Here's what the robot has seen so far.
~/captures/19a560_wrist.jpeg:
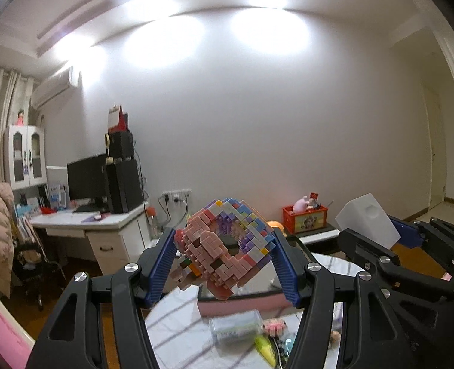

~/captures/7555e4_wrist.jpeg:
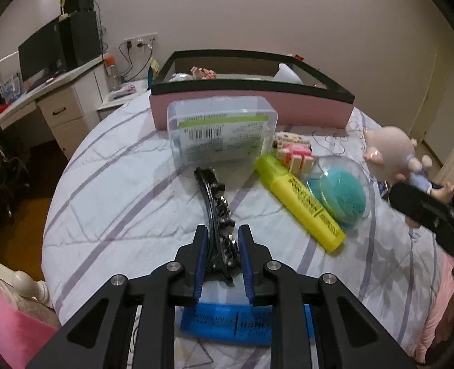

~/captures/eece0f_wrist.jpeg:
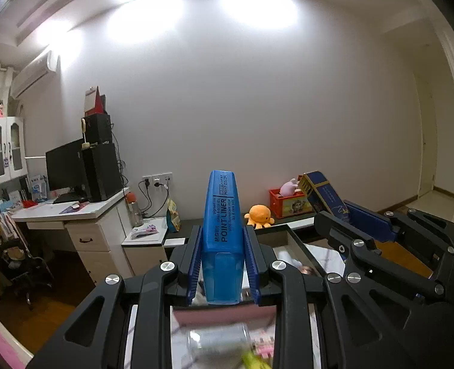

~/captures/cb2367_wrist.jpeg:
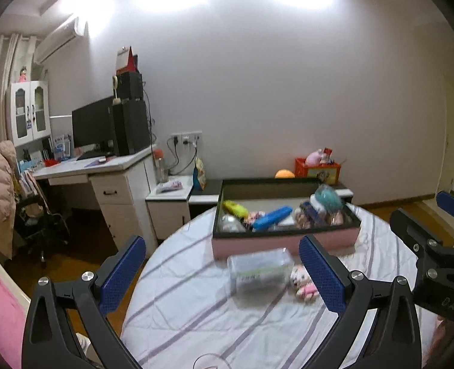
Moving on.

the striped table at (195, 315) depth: 0.6 ft
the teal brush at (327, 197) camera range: 1.1 ft
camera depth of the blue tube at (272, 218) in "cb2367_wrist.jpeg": 1.1 ft
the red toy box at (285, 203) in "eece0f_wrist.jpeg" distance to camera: 4.1 ft
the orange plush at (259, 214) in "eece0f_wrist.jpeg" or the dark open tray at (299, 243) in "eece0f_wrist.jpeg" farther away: the orange plush
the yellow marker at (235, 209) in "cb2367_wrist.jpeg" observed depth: 1.3 ft
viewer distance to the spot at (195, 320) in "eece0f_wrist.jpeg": 0.8 ft
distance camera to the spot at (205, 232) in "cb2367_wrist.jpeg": 1.2 ft
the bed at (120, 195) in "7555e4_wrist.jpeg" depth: 0.5 ft
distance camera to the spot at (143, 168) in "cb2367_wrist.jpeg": 3.7 ft
